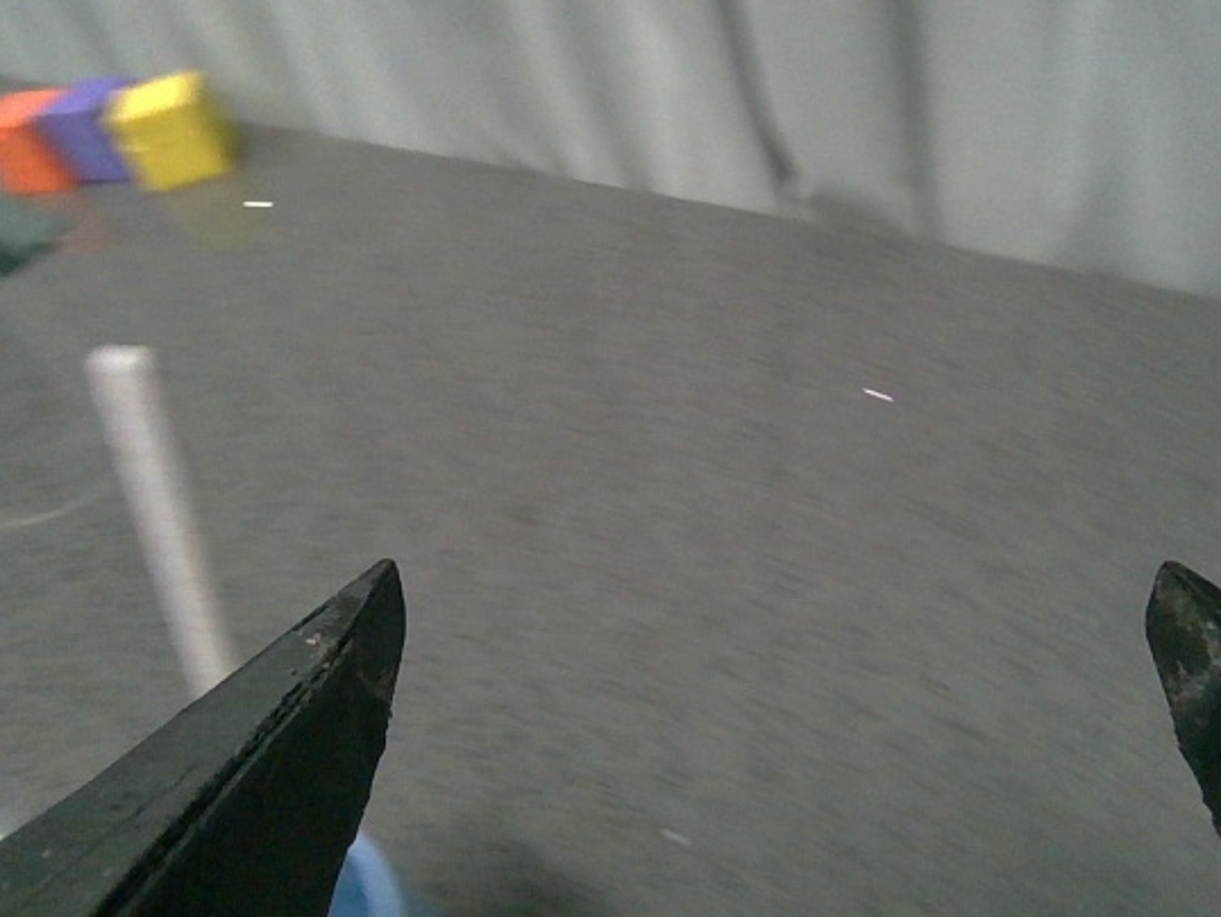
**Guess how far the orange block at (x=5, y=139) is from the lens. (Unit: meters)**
0.717 m

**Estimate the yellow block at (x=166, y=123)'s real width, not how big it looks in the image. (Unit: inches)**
3.1 in

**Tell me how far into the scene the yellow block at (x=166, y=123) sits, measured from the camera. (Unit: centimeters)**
68.8 cm

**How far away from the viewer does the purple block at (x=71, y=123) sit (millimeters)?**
710 mm

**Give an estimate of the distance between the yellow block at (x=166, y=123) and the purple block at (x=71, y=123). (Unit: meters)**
0.092 m

